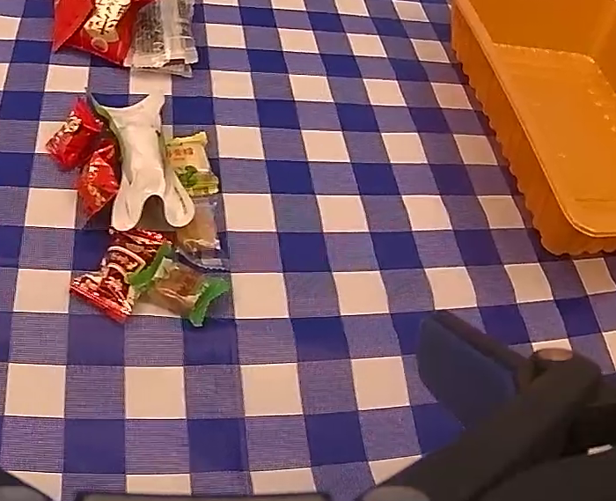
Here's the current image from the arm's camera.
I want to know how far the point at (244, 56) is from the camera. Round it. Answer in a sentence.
The camera sees the point at (244, 56) at a depth of 46 cm.
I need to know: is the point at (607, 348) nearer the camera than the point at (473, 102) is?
Yes
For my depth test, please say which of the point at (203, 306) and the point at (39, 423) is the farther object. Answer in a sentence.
Of the point at (203, 306) and the point at (39, 423), the one with the larger depth is the point at (203, 306).
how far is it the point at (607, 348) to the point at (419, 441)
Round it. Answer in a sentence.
The straight-line distance between the point at (607, 348) and the point at (419, 441) is 15 cm.
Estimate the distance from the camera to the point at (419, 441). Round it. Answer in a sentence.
Along the camera's viewing axis, the point at (419, 441) is 32 cm out.
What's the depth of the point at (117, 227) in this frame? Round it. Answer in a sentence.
The point at (117, 227) sits 33 cm from the camera.
